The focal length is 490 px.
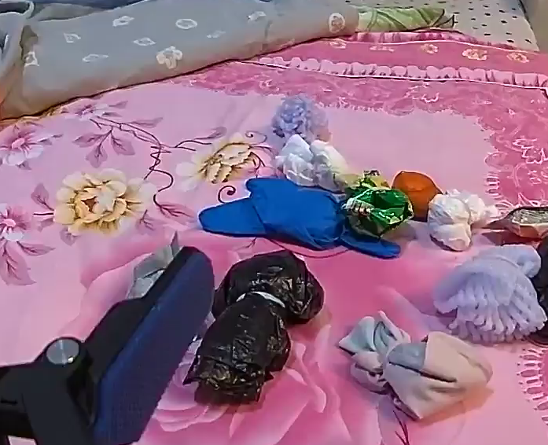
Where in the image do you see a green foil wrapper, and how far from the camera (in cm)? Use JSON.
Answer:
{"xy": [379, 211], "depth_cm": 39.6}

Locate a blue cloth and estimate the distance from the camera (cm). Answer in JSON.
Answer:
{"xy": [291, 218], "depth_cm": 41.7}

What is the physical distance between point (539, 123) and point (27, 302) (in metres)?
0.619

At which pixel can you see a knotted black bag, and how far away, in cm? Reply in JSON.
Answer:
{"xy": [251, 329], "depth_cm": 29.0}

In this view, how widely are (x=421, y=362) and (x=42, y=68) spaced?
0.629m

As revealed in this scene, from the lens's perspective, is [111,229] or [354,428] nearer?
[354,428]

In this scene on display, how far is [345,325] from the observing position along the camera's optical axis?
1.111 ft

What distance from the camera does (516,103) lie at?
612mm

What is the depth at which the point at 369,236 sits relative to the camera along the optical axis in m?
0.419

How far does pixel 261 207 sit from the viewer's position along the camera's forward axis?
0.432 metres

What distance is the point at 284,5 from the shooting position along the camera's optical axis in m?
0.973

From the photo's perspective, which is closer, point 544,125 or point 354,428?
point 354,428

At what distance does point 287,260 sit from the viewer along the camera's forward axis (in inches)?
13.41

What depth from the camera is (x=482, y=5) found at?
1.287m

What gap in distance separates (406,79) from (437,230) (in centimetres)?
40.7

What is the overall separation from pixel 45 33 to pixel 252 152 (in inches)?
19.82

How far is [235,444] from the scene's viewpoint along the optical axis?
25.8cm

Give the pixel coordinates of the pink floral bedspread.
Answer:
(16, 309)

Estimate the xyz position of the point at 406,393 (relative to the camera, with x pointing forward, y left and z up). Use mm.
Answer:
(260, -69, -101)

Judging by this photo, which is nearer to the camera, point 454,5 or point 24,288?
point 24,288

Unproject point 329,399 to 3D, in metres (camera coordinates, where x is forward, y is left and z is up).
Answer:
(0.282, -0.028, -0.109)
